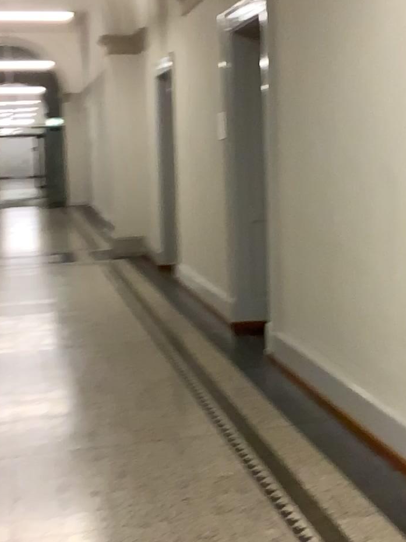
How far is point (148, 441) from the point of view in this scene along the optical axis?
15.5 ft

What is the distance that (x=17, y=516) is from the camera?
152 inches

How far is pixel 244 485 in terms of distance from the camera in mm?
4109

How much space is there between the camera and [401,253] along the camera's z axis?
4.03 metres

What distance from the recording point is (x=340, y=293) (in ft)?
14.8

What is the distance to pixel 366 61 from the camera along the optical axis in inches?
162

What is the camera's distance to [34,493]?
4092 millimetres

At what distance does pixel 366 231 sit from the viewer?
167 inches
